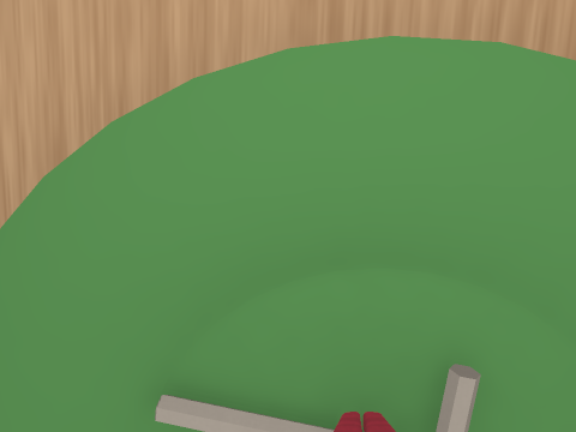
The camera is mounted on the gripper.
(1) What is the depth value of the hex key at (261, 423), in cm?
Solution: 10 cm
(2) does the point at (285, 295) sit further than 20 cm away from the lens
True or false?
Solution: false
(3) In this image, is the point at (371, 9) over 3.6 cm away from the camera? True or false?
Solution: true
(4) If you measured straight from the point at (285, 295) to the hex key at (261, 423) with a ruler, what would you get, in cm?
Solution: 3 cm
